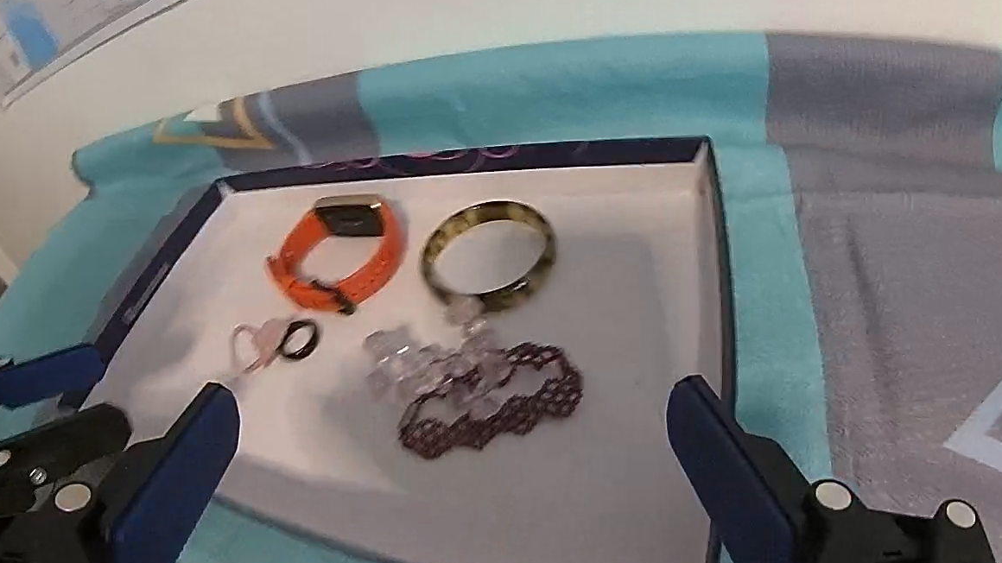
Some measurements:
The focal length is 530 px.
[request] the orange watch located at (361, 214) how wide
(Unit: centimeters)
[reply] 6.6 centimeters
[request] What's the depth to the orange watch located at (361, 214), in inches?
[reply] 10.5 inches
